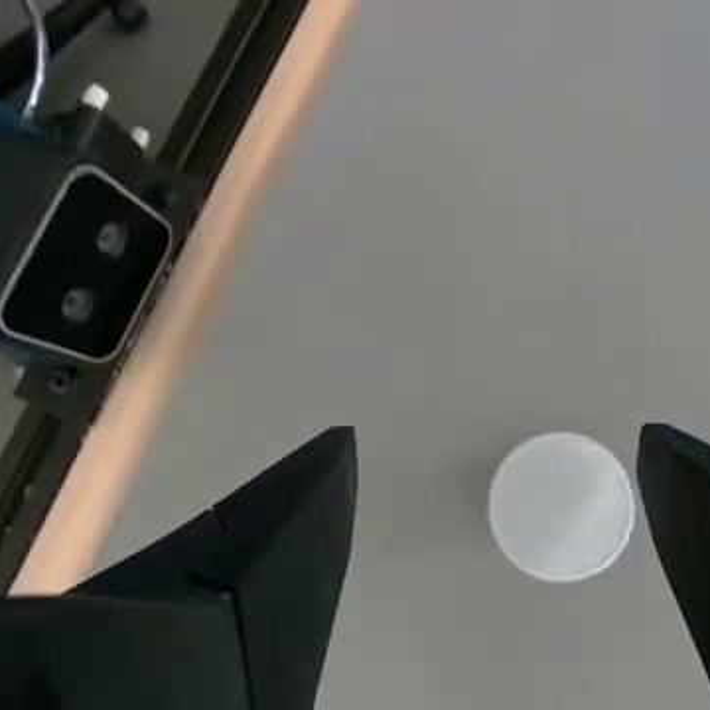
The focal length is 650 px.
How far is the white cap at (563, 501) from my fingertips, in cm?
1.4 centimetres
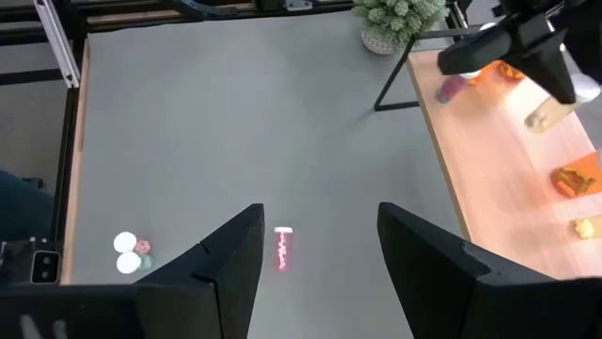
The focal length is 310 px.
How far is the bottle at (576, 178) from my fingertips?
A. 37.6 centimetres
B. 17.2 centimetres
A
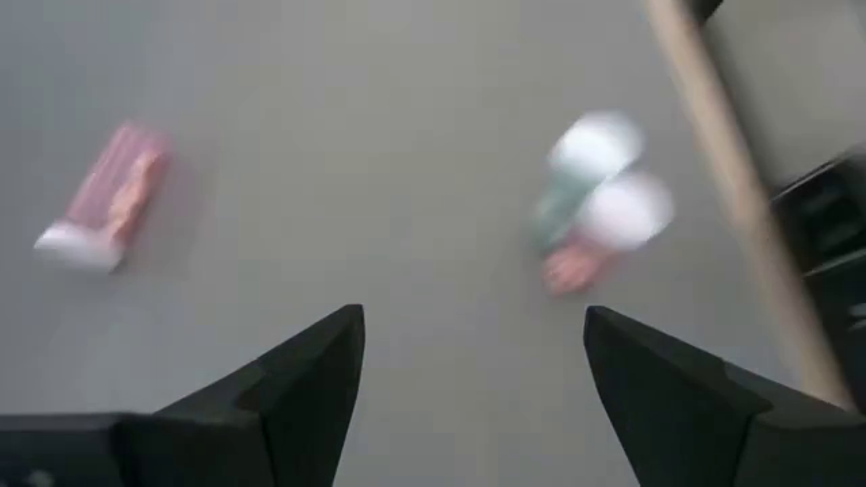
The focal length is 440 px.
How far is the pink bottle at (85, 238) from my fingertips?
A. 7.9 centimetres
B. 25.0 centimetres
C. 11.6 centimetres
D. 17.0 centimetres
D
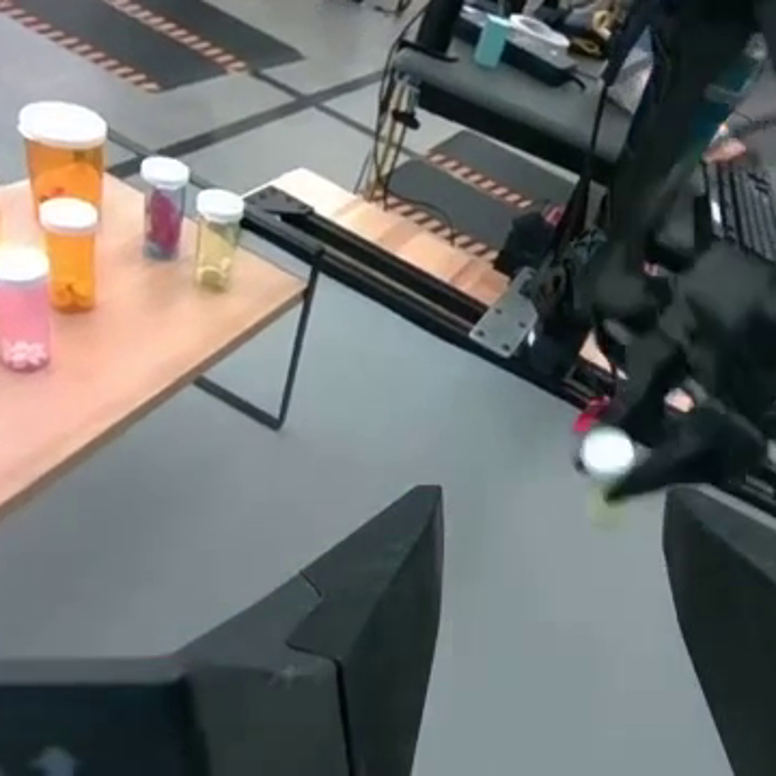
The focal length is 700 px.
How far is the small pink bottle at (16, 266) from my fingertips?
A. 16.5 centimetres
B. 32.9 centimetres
B
